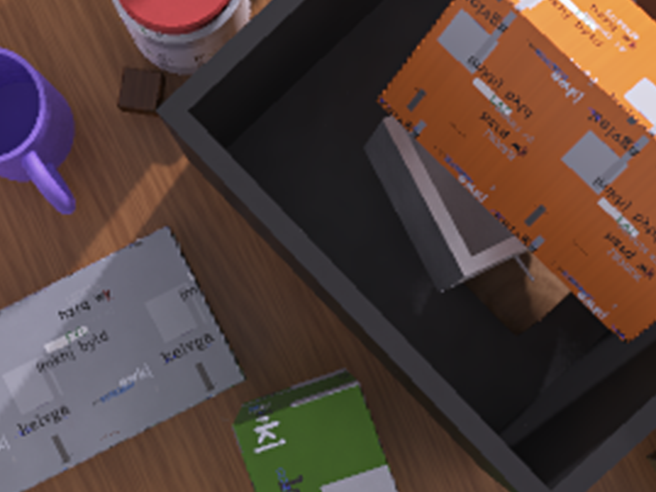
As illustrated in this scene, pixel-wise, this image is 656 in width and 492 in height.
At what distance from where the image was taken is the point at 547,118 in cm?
64.5

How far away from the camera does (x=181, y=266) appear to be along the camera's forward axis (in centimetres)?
82.9

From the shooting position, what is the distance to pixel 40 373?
82.4cm

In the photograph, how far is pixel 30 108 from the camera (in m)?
0.86

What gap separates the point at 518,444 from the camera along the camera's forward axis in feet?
2.56

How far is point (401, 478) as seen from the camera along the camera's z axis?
857 millimetres

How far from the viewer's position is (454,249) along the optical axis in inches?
28.06
